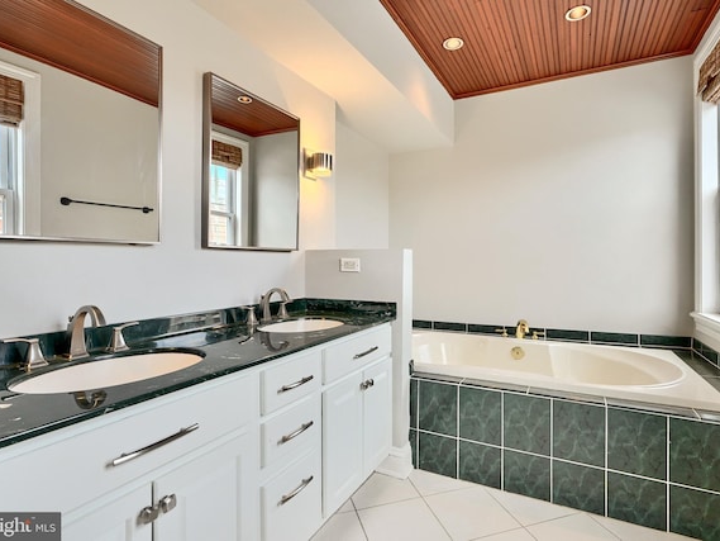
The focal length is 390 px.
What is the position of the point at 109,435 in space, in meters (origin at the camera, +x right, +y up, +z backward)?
(-0.53, -0.35, -0.86)

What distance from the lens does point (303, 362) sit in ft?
4.83

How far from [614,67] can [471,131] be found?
1082 mm

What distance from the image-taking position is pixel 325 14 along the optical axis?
170 centimetres

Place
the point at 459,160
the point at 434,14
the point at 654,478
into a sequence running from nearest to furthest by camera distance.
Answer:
the point at 654,478 → the point at 434,14 → the point at 459,160

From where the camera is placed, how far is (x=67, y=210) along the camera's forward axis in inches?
51.2

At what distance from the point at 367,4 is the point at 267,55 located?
57 centimetres

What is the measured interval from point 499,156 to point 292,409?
2.67 metres

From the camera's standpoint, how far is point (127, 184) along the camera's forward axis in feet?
4.83

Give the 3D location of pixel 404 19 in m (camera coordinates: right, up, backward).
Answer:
(0.26, 1.45, -2.28)

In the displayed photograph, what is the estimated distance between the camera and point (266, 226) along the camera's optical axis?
2.12 meters

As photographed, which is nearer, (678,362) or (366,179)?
(678,362)

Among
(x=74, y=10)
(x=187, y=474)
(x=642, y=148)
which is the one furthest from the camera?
(x=642, y=148)

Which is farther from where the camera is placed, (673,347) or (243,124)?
(673,347)

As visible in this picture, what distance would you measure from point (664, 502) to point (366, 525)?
1.30m

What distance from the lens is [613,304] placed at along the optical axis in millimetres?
2808

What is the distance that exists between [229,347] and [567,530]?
1643 millimetres

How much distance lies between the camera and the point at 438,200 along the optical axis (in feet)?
11.3

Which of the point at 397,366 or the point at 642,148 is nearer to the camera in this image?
the point at 397,366

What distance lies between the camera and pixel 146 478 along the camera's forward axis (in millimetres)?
930

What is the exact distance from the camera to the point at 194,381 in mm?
1037

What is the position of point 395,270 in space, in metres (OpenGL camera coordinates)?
(0.20, 0.00, -2.16)

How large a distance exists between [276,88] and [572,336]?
105 inches
